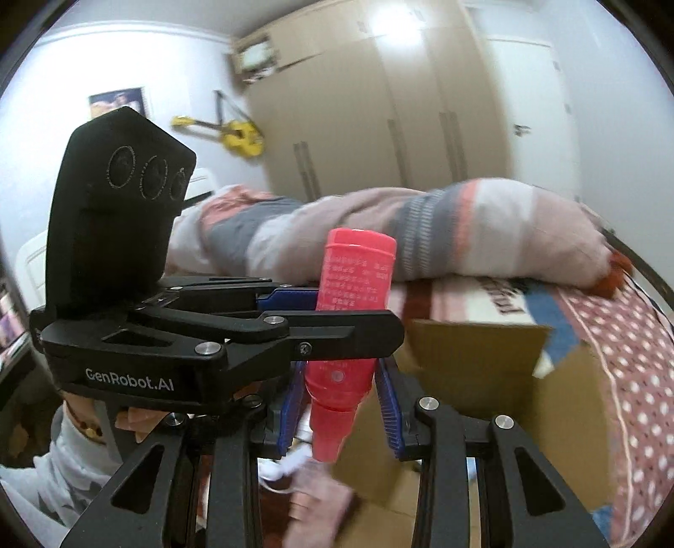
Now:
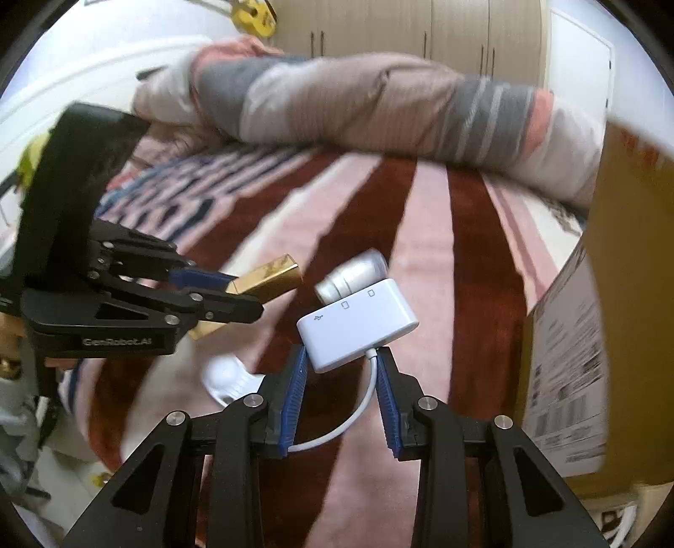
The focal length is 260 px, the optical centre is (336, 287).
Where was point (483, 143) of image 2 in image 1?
[423, 263]
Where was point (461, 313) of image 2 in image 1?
hidden
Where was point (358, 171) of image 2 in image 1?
hidden
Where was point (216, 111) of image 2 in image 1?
[227, 266]
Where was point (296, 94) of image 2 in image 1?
[281, 254]
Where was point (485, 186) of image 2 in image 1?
[433, 297]
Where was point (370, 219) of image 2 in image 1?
hidden
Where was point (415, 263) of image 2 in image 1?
hidden
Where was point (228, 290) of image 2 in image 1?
hidden
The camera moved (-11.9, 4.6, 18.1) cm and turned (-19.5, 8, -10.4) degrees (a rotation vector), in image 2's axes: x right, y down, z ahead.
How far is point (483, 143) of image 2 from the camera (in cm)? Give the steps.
Match in image 1: (423, 263)
Lens distortion: too large to triangulate
Depth by eye ≈ 35.7 cm
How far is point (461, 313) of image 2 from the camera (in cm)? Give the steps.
Match in image 1: hidden, so can't triangulate
Depth by eye ≈ 18.9 cm
